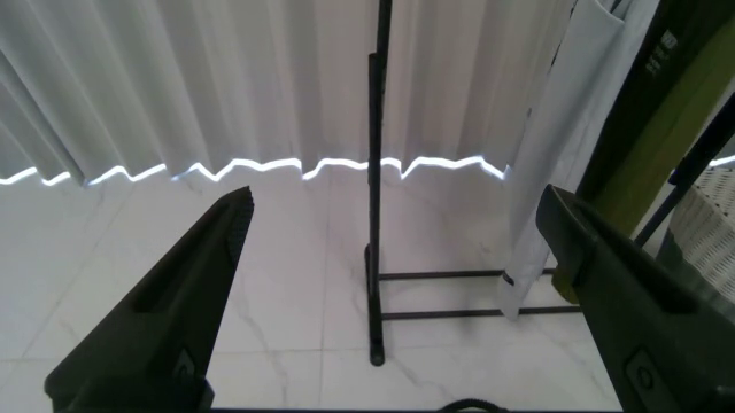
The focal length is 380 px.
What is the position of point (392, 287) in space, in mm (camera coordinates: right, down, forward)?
(88, 251, 1189)

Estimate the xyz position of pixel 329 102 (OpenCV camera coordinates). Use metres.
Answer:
(-0.140, -0.420, 1.468)

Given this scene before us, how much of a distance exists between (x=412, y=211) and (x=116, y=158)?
122.6cm

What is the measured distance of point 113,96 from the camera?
132.6cm

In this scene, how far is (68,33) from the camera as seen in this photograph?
3.825 ft

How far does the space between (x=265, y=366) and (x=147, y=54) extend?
3.577 ft

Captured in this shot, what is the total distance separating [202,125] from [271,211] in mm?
434

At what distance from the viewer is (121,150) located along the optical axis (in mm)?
1469

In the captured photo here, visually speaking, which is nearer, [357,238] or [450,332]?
[450,332]

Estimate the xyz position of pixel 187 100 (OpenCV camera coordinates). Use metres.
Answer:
(-0.648, -0.399, 1.355)

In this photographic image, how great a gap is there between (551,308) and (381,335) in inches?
21.15

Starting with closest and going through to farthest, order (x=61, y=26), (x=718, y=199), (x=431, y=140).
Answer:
1. (x=718, y=199)
2. (x=61, y=26)
3. (x=431, y=140)

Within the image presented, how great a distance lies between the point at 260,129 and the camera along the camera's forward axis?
59.57 inches

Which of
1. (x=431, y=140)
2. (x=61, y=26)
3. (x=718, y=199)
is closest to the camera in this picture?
(x=718, y=199)

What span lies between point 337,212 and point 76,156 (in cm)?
105.9

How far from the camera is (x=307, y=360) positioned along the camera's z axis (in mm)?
1012

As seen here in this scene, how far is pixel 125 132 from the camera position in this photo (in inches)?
56.16

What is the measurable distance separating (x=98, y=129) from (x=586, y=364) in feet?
5.997

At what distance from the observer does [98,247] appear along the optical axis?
1290 mm

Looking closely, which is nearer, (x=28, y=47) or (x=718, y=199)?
(x=718, y=199)

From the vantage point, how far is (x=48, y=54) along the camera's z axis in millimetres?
1202

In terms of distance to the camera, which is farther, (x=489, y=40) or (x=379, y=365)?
(x=489, y=40)

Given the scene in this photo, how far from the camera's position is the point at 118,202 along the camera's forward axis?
4.777 ft
